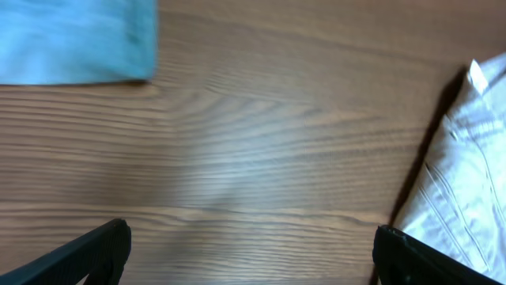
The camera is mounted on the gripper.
Relative to the jaws and in their own frame, the cloth at (74,42) is 6 inches to the left, 2 inches up and 6 inches forward.
